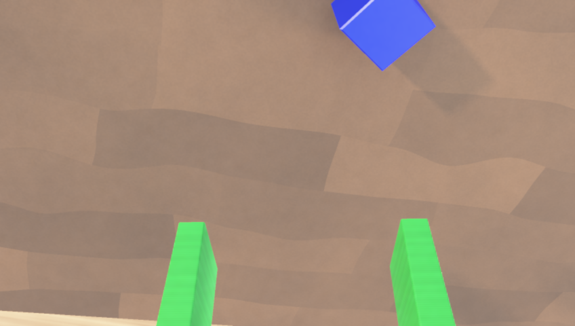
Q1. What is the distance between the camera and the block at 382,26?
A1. About 14.4 cm

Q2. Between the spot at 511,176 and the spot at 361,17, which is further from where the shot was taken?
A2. The spot at 511,176

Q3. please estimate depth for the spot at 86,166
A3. About 19.2 cm

